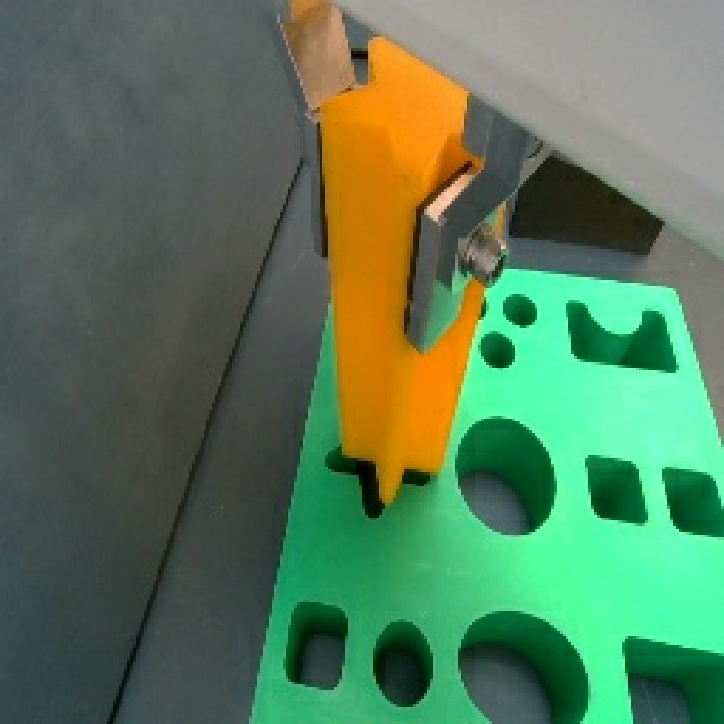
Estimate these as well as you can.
(1) Along the viewing direction, how far away is the spot at pixel (315,496)?
Solution: 0.236 metres
(2) Along the viewing direction, how far away is the spot at pixel (289,253)?
Solution: 0.395 metres
(3) Along the viewing direction, how far away is the spot at pixel (470,671)?
Solution: 0.236 metres
(4) Along the viewing direction, how far away is the spot at pixel (544,674)?
Solution: 0.228 metres
(5) Along the viewing direction, how far away is the spot at pixel (236,575)?
Solution: 0.268 metres
